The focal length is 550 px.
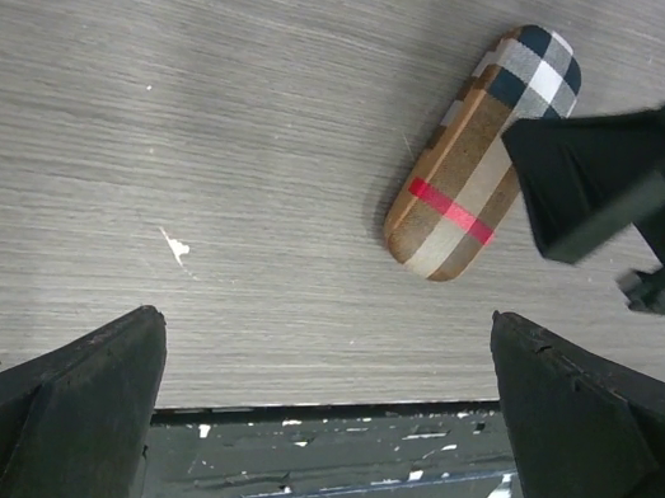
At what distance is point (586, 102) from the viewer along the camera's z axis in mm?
366

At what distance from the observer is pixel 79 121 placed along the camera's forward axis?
0.26 meters

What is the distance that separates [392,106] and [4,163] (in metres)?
0.20

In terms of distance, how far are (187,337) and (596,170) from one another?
0.742 ft

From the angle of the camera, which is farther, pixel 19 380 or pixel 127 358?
pixel 127 358

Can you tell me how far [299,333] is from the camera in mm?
341

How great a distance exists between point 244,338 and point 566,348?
0.798 feet

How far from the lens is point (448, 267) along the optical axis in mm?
323

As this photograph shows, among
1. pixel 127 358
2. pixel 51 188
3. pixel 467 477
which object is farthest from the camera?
pixel 467 477

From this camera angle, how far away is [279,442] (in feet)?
1.19

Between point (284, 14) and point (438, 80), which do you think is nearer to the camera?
point (284, 14)

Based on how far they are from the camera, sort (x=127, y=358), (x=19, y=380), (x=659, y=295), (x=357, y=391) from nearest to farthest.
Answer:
(x=19, y=380), (x=127, y=358), (x=659, y=295), (x=357, y=391)

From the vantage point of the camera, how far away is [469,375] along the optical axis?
41.0 centimetres

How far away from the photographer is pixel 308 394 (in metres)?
0.36

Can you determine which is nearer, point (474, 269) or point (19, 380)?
point (19, 380)

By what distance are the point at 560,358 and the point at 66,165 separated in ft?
0.78

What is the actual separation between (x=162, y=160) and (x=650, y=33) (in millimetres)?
330

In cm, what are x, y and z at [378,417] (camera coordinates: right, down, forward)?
(3.3, 12.0, 39.0)

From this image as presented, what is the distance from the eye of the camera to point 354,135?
1.020 ft

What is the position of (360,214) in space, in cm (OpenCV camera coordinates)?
(1.7, -2.1, 32.9)

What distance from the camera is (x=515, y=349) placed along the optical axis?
0.13 meters

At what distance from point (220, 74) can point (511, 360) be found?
20.7cm

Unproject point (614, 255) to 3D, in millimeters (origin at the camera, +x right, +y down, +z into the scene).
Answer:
(221, 5, 427)
